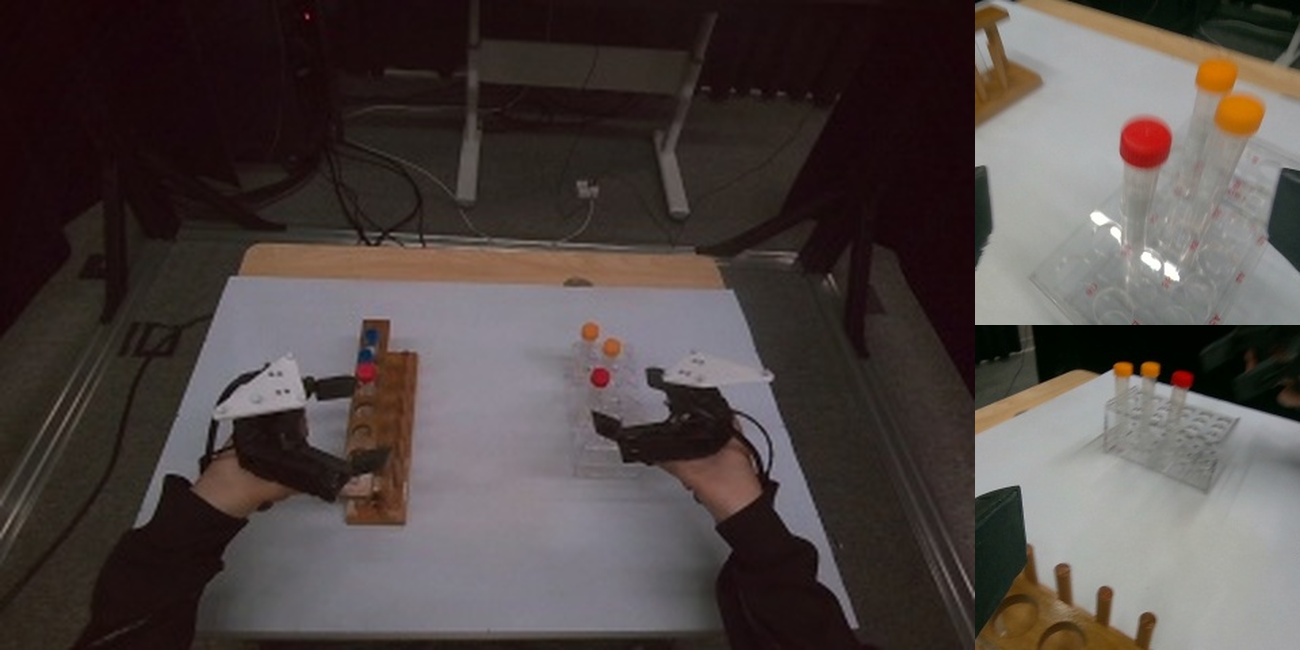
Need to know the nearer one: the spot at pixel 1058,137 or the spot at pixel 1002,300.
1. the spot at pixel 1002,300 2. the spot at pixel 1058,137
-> 1
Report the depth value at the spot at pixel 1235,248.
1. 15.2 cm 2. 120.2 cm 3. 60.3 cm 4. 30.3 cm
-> 1
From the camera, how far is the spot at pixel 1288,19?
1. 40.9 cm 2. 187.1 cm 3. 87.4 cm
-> 2
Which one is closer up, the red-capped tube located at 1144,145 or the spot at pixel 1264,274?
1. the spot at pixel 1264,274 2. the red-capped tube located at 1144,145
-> 2
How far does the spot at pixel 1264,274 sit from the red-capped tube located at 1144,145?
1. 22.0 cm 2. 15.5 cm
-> 2
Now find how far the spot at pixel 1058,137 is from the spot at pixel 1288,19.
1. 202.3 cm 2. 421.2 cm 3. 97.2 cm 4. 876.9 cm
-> 1
